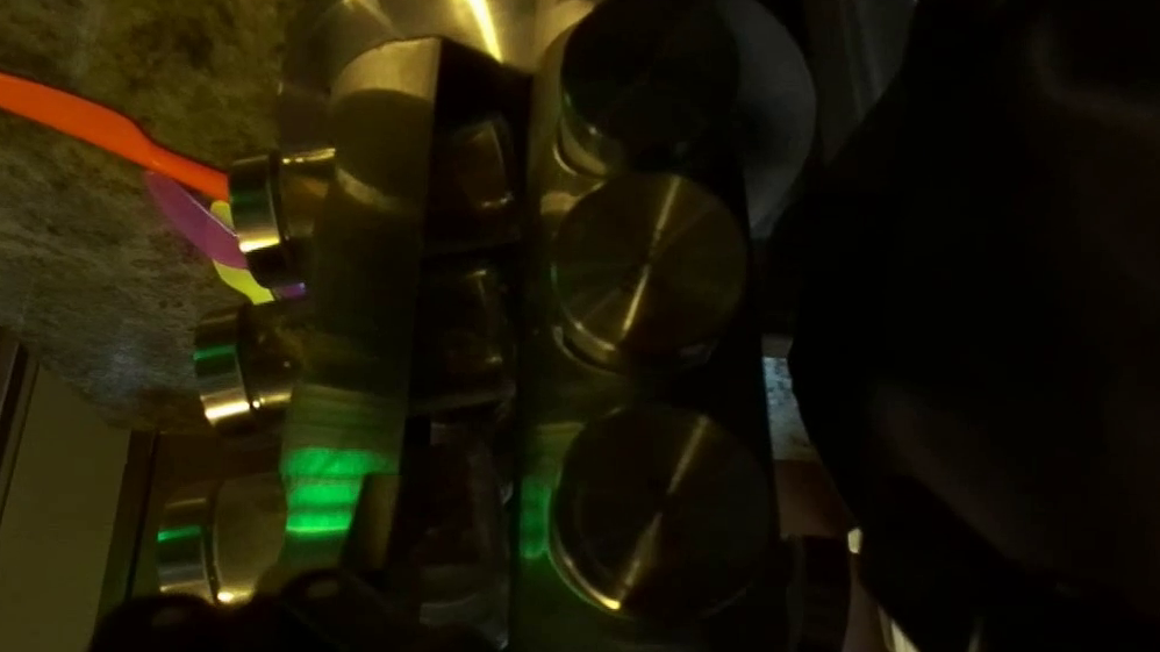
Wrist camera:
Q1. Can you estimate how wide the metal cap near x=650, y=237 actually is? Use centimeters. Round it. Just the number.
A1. 4

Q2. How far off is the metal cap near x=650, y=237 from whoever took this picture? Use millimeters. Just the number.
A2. 198

